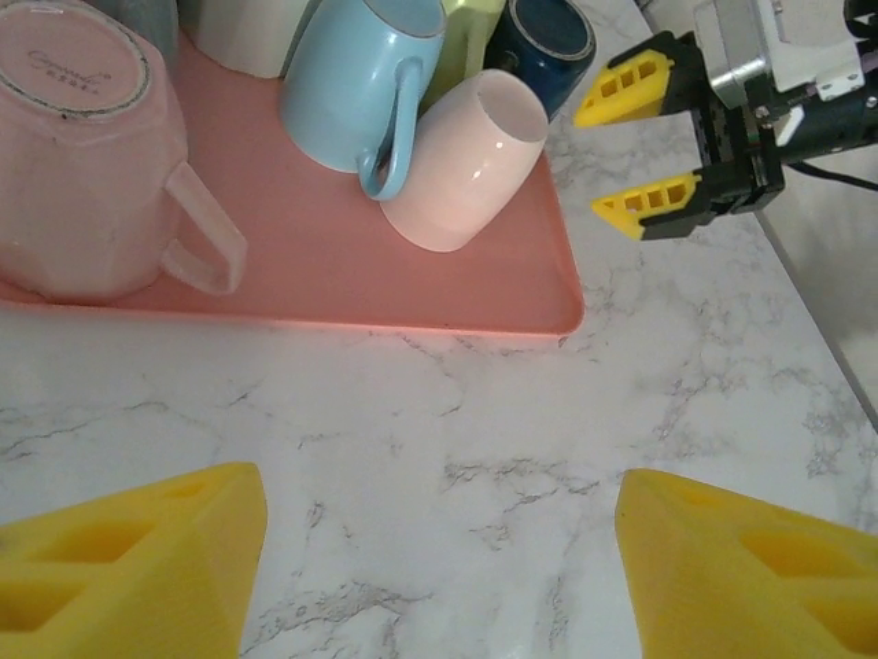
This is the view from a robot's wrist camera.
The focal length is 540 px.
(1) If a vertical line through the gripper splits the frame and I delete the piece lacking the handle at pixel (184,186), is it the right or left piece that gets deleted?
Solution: right
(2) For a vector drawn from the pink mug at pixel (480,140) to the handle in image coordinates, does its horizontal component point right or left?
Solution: left
